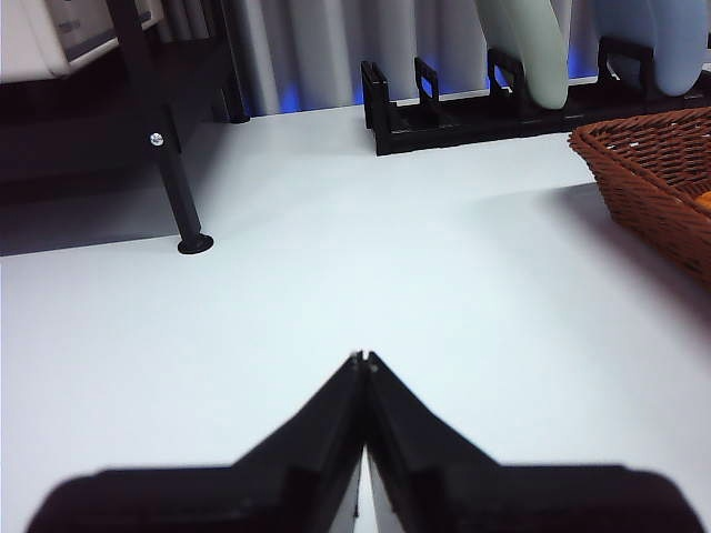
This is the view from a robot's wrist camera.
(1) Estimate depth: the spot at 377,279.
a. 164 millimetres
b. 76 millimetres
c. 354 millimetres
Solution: c. 354 millimetres
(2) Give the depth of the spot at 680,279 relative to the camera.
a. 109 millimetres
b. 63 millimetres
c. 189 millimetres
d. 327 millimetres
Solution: d. 327 millimetres
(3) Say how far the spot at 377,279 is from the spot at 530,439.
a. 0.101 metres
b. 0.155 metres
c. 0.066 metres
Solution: b. 0.155 metres
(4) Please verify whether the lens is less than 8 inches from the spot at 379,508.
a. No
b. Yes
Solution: b. Yes
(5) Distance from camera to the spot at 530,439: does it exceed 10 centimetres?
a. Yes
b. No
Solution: a. Yes
